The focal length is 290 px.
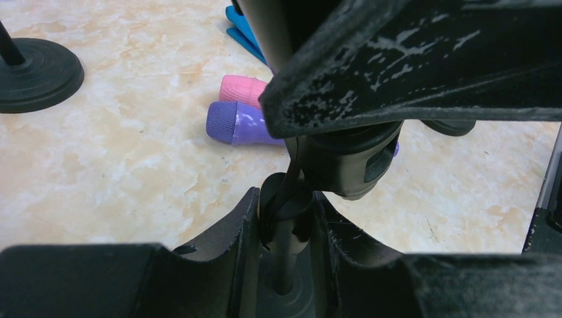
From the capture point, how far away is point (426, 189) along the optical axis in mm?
358

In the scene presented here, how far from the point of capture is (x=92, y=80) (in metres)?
0.34

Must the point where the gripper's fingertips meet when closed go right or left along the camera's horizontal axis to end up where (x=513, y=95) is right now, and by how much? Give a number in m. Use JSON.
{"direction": "right", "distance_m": 0.047}

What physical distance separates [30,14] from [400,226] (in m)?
0.55

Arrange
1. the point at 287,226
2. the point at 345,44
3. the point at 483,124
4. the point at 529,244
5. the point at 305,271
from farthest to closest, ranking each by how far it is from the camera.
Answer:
1. the point at 483,124
2. the point at 529,244
3. the point at 305,271
4. the point at 287,226
5. the point at 345,44

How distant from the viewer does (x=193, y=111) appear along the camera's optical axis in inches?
13.77

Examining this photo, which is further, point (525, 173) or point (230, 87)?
point (525, 173)

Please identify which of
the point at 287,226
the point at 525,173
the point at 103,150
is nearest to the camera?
the point at 287,226

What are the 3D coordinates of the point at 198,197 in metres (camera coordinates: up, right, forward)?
(-0.039, -0.087, 0.285)

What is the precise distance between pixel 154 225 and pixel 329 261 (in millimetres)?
227

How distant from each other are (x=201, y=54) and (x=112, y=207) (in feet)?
0.83

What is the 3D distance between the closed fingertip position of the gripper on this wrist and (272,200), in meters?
0.03

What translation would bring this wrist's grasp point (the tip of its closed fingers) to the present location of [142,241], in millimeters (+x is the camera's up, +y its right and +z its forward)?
(-53, -126, 100)

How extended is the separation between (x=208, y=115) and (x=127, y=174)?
0.10m

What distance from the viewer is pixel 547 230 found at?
36.0 cm

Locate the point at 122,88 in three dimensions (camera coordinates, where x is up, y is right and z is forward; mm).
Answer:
(86, -198, 347)

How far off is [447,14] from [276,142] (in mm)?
288

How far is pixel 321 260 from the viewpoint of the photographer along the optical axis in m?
0.09

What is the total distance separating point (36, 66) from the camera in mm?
312

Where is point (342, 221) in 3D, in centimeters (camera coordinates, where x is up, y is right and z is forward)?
(-2.2, 2.0, 10.2)

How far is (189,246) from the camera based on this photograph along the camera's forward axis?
0.08 metres

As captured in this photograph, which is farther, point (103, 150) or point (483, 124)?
point (483, 124)

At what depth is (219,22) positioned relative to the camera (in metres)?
0.48

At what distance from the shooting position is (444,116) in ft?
0.20

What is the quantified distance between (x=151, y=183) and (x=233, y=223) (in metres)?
0.22

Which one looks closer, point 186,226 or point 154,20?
point 186,226

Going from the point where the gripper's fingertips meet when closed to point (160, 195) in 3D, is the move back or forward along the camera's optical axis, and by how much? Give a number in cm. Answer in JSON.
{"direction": "forward", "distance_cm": 12.8}
